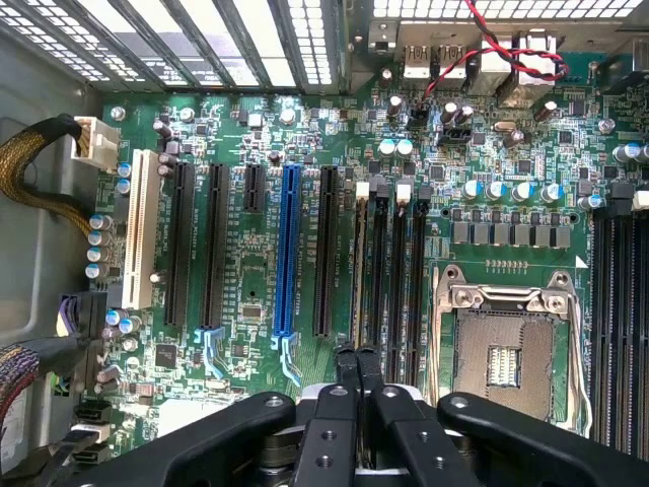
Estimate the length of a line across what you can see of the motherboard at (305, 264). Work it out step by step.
True size ≈ 27.0 cm
Opposite edges: (88, 274), (593, 252)
Apparent size = √((593 - 88)² + (274 - 252)²) = 505 px
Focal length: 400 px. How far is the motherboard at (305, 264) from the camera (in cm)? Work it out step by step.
Distance from the camera = focal length · true size / apparent size = 400 · 27.0 / 505 = 21.4 cm
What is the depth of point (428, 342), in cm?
20.9
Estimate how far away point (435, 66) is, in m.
0.207
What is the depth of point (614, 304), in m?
0.202
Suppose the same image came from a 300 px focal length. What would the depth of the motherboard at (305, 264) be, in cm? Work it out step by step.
Distance from the camera = focal length · true size / apparent size = 300 · 27.0 / 505 = 16.0 cm
